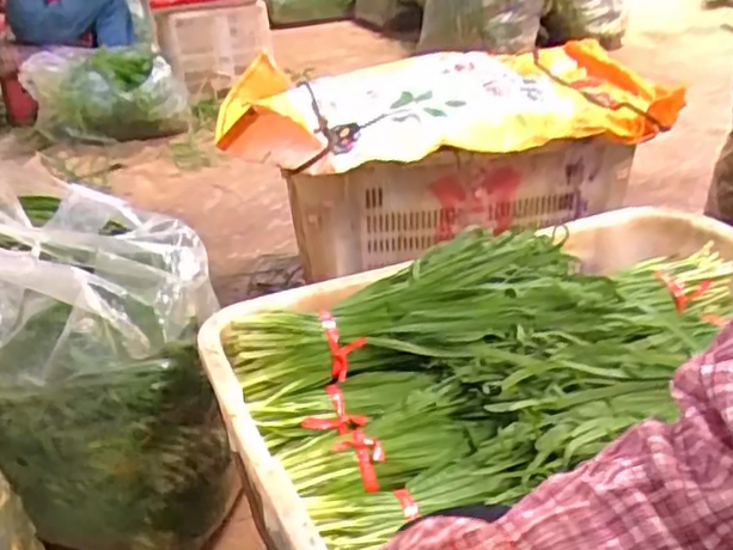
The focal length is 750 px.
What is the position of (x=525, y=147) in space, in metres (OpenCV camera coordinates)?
(0.257, -0.204, 1.288)

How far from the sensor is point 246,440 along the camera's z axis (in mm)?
676

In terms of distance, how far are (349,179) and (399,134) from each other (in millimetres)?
109

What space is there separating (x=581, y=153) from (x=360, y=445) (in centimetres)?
79.5

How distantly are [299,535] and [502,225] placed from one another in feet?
3.12

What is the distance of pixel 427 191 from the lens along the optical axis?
52.07 inches

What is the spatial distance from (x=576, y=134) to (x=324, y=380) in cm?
71.4

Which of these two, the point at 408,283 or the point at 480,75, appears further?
the point at 480,75

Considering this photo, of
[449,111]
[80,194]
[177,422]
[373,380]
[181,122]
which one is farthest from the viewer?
[181,122]

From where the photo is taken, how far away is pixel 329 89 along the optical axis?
159.6 centimetres

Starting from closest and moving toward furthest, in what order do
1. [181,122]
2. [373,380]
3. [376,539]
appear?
[376,539], [373,380], [181,122]

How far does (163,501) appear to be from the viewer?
0.89 m

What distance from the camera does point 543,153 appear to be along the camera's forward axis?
1307mm

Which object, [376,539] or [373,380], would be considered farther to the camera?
[373,380]

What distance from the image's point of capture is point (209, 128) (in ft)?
8.42

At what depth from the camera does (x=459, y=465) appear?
707 mm

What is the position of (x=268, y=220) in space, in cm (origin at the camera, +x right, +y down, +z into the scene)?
(-25.4, -13.4, 193.1)

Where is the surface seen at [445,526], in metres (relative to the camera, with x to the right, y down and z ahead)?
(0.038, 0.123, 0.356)

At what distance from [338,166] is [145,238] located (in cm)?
37.9

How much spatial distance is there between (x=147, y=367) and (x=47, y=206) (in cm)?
36.8

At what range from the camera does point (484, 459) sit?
2.303ft

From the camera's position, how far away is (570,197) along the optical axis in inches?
54.49

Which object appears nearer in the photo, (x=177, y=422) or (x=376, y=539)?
(x=376, y=539)
